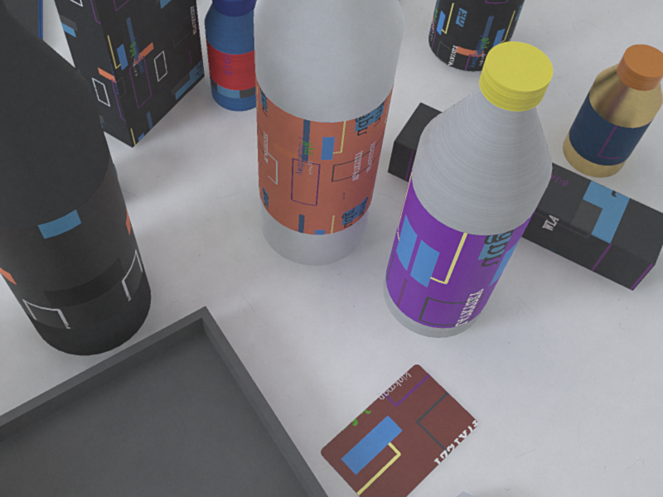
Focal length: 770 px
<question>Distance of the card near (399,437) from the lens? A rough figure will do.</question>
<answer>47 centimetres</answer>
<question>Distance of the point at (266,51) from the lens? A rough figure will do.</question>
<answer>38 centimetres</answer>
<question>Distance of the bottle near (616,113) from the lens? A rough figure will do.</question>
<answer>52 centimetres</answer>
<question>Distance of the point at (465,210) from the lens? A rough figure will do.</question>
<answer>38 centimetres</answer>
